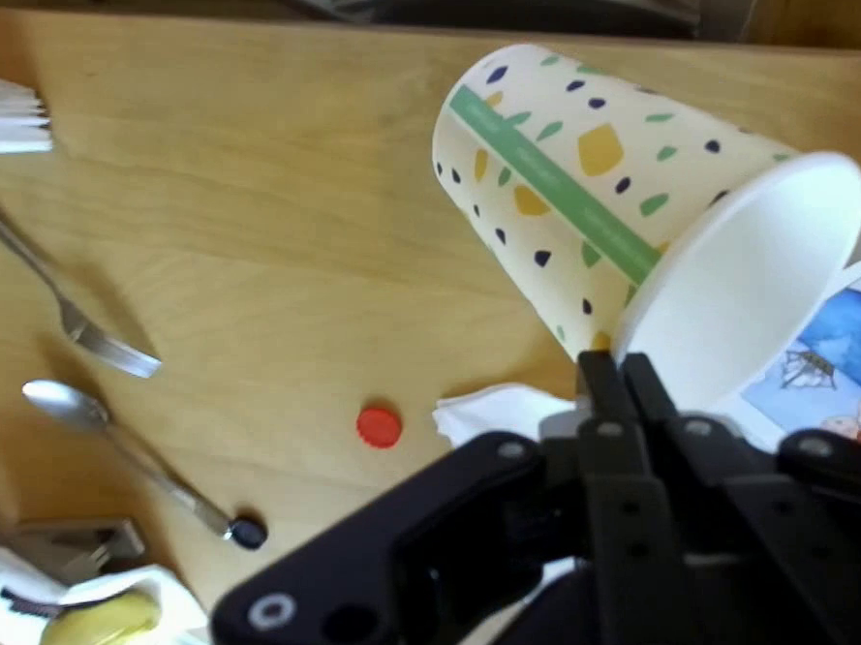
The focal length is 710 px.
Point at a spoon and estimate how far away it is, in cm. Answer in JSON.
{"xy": [57, 398], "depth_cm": 54.7}
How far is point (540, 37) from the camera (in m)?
0.361
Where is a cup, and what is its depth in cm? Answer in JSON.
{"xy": [668, 231], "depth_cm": 15.3}
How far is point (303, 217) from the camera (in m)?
0.437
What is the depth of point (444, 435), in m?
0.482
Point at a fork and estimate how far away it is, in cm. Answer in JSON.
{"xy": [131, 359], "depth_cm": 52.7}
